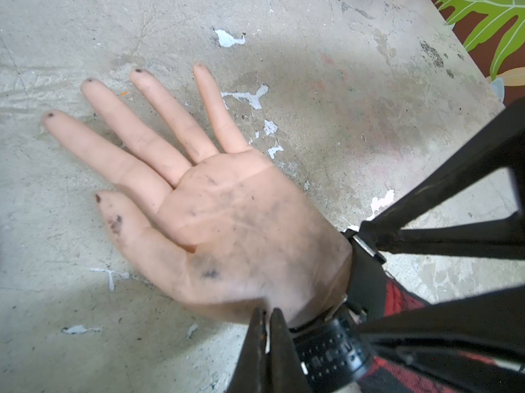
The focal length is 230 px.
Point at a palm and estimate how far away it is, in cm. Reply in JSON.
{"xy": [250, 249], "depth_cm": 10.8}
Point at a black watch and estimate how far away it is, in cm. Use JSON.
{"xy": [336, 356], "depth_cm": 9.3}
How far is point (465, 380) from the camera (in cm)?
7.0
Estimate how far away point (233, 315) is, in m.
0.099
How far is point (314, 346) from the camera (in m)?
0.095
